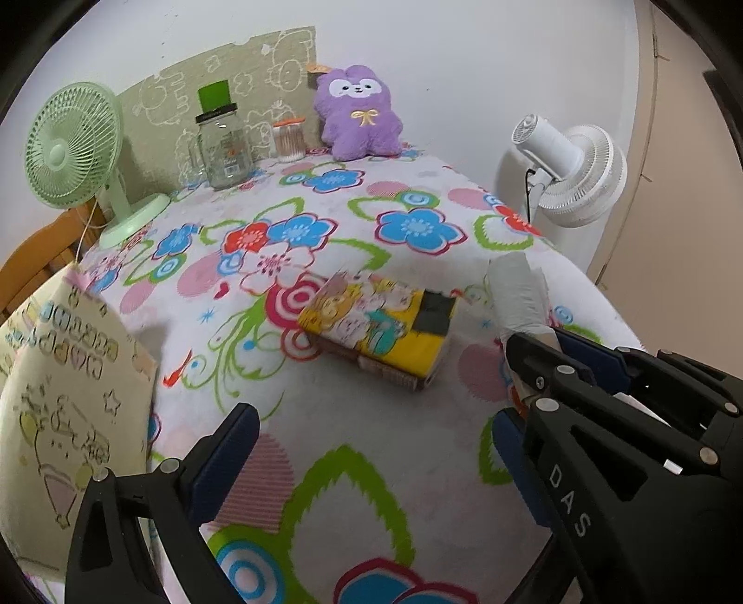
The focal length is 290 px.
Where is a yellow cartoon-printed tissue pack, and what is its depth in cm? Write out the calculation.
Location: (388, 325)
Opposite edges: (314, 297), (446, 348)
Apparent size = √((446 - 314)² + (348 - 297)²) = 142 px
Physical size ≈ 7.5 cm
Distance = focal length × physical size / apparent size = 290 × 7.5 / 142 = 15.3 cm
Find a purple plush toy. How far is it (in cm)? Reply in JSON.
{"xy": [354, 103], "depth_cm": 36.5}
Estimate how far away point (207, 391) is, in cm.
14.7
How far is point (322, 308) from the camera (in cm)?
15.1
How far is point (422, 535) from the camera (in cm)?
9.6
